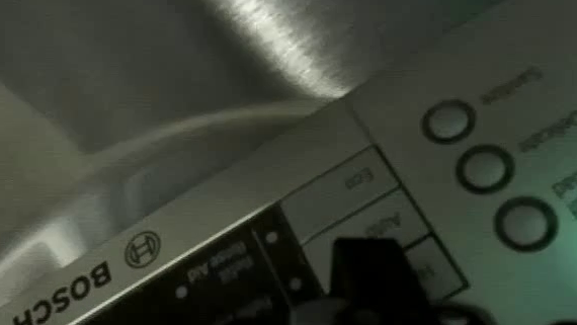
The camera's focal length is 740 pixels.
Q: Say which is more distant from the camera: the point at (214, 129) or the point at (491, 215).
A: The point at (214, 129).
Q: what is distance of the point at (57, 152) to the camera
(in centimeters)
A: 27.2 cm.
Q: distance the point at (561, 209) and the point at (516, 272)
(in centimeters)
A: 1.8 cm.
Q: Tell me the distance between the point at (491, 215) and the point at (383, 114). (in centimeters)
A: 4.0 cm.
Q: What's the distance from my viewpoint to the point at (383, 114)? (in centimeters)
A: 19.9 cm.
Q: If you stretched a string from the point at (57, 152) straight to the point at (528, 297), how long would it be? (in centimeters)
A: 17.8 cm.
